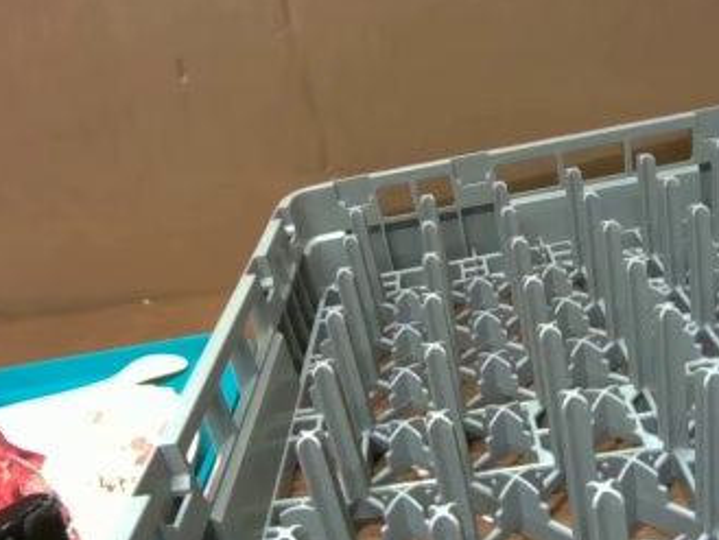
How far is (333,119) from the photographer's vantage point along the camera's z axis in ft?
1.98

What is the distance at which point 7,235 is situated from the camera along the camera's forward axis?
713 mm

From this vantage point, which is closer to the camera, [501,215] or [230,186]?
[501,215]

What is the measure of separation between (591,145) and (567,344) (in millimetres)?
196

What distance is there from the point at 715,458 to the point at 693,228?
0.605 feet

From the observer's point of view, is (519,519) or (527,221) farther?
(527,221)

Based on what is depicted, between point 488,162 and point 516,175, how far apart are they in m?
0.03

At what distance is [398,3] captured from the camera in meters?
0.56

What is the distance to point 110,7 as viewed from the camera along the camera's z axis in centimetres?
59.7

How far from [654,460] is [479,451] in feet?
0.31

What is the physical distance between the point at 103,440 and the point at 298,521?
6.99 inches

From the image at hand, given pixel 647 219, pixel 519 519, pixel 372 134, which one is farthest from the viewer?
pixel 372 134

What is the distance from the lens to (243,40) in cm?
58.9

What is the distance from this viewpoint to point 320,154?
62.0cm

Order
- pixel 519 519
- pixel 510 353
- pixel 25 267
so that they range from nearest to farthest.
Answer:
pixel 519 519 < pixel 510 353 < pixel 25 267

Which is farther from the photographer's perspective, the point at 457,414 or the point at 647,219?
the point at 647,219

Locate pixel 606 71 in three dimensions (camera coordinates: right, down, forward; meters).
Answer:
(0.196, -0.157, 0.549)

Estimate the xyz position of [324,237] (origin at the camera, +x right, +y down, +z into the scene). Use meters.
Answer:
(-0.027, -0.027, 0.582)

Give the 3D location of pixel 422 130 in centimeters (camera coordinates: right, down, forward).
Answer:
(5.4, -11.7, 59.5)

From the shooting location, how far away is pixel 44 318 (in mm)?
742

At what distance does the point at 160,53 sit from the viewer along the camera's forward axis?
606 mm

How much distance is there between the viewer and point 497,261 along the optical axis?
0.57 meters

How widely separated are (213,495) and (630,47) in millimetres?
447
